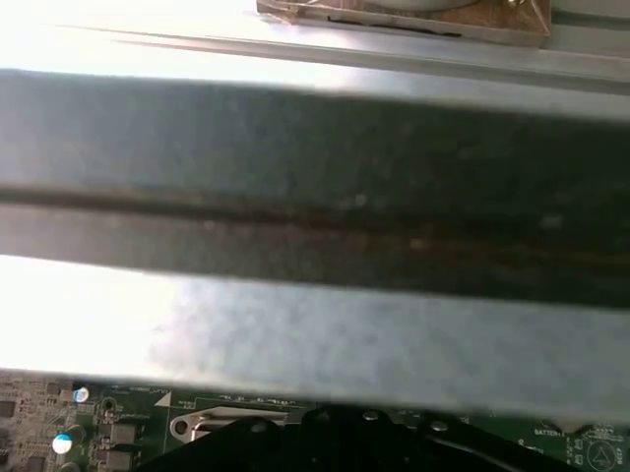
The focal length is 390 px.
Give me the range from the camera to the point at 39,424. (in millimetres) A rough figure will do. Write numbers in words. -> One hundred sixty-two millimetres
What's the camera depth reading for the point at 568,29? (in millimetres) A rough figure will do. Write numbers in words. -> Two hundred eighteen millimetres
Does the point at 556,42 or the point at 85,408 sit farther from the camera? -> The point at 556,42
